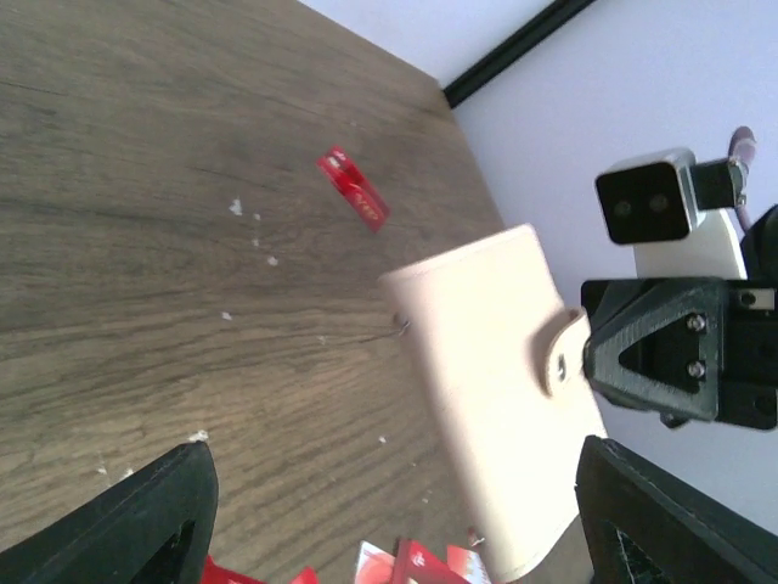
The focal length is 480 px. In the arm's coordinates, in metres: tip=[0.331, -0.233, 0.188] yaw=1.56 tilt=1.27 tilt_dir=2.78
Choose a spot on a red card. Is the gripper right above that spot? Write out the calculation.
Red card: at (353, 189)
Going straight down, the gripper lands at: (71, 570)
Offset right in the image ≈ 0.120 m
Offset up in the image ≈ 0.334 m
Image right, in the arm's axes = (cos(yaw), sin(yaw)) = (cos(1.56), sin(1.56)) = (0.011, 1.000)
Image up, in the arm's axes = (-sin(yaw), cos(yaw)) = (-1.000, 0.011)
Move = offset right × image right + offset up × image up = 0.120 × (0.011, 1.000) + 0.334 × (-1.000, 0.011) = (-0.333, 0.124) m
Goal = tip + move = (0.331, -0.233) + (-0.333, 0.124) = (-0.002, -0.109) m
Distance to move = √((-0.333)² + 0.124²) = 0.355 m
Lined up (within 0.02 m)? 0.355 ≥ 0.02, so no
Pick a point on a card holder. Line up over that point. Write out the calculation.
Card holder: at (492, 402)
Going straight down, the gripper lands at: (71, 570)
Offset right in the image ≈ 0.054 m
Offset up in the image ≈ 0.036 m
Image right, in the arm's axes = (cos(yaw), sin(yaw)) = (cos(1.56), sin(1.56)) = (0.011, 1.000)
Image up, in the arm's axes = (-sin(yaw), cos(yaw)) = (-1.000, 0.011)
Move = offset right × image right + offset up × image up = 0.054 × (0.011, 1.000) + 0.036 × (-1.000, 0.011) = (-0.035, 0.054) m
Goal = tip + move = (0.331, -0.233) + (-0.035, 0.054) = (0.296, -0.179) m
Distance to move = √((-0.035)² + 0.054²) = 0.064 m
Lined up before the move (within 0.02 m)? 0.064 ≥ 0.02, so no
